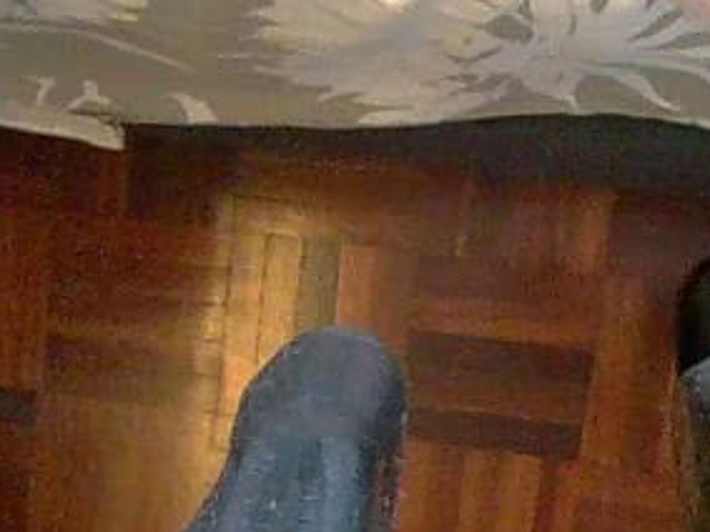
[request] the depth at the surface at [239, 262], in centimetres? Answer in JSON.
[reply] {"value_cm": 69.5}
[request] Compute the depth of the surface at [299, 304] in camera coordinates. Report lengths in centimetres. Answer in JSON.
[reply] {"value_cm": 68.7}
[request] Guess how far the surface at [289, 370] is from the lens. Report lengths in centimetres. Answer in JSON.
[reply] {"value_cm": 9.2}
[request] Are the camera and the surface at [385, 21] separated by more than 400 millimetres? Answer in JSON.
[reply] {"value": false}
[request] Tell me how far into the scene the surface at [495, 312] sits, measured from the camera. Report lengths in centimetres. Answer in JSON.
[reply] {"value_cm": 66.2}
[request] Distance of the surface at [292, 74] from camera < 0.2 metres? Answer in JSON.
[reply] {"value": false}
